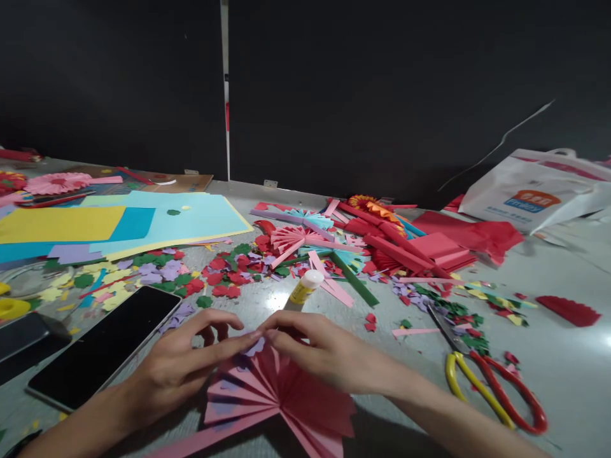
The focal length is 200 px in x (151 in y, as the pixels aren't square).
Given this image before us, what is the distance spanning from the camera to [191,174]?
641 mm

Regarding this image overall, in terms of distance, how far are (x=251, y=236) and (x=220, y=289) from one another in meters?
0.180

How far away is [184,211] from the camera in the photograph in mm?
464

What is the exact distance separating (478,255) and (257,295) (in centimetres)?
60.9

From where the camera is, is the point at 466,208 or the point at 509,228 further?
the point at 466,208

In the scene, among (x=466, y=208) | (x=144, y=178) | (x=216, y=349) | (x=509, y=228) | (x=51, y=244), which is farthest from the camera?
(x=466, y=208)

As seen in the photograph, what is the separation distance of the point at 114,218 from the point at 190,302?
0.329m

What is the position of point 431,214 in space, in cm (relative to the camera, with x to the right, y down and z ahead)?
(45.4, -7.0, 82.0)

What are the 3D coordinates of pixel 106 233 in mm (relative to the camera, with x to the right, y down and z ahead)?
(-419, 11, 359)

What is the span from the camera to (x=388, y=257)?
48.2cm

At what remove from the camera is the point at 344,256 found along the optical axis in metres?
0.461

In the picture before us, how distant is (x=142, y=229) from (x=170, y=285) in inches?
7.47

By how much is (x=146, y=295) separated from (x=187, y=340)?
497 millimetres

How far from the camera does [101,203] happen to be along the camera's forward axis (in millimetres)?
428

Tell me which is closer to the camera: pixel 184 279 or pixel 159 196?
pixel 184 279

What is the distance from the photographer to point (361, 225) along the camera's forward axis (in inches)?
22.35

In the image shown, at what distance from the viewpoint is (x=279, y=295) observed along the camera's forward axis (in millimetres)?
358

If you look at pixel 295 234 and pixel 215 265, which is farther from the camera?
pixel 295 234

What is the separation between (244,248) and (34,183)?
2.118 feet

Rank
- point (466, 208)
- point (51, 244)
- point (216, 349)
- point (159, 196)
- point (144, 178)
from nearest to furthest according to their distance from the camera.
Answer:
point (216, 349) < point (51, 244) < point (159, 196) < point (144, 178) < point (466, 208)

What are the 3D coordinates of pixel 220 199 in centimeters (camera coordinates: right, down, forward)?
(-25.3, -11.5, 56.1)

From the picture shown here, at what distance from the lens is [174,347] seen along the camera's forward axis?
0.174 m

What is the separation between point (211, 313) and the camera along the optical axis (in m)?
0.198
